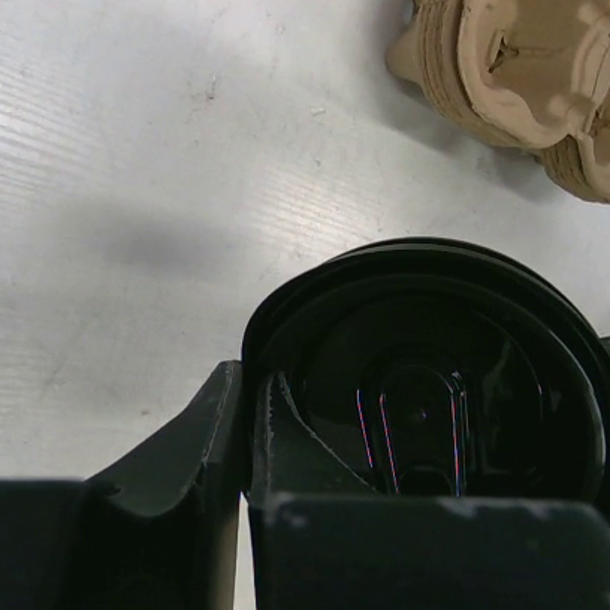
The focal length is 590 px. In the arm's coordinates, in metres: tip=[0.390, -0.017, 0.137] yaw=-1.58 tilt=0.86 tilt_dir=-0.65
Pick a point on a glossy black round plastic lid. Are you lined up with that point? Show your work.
Glossy black round plastic lid: pixel (438, 365)
Going straight down, the gripper lands at: (98, 297)
Gap right in the picture ~ 0.039 m
Gap up in the picture ~ 0.004 m
Picture right, in the arm's axes = (cos(yaw), sin(yaw)) = (cos(-1.58), sin(-1.58)) = (-0.009, -1.000)
Picture up, in the arm's axes = (-sin(yaw), cos(yaw)) = (1.000, -0.009)
Move = gap right * picture right + gap up * picture up = 0.039 * (-0.009, -1.000) + 0.004 * (1.000, -0.009) = (0.004, -0.039) m
Goal = tip + move = (0.390, -0.017) + (0.004, -0.039) = (0.394, -0.056) m
Distance to move = sqrt(0.004**2 + (-0.039)**2) = 0.039 m
Lined up (within 0.02 m)? 0.039 >= 0.02, so no
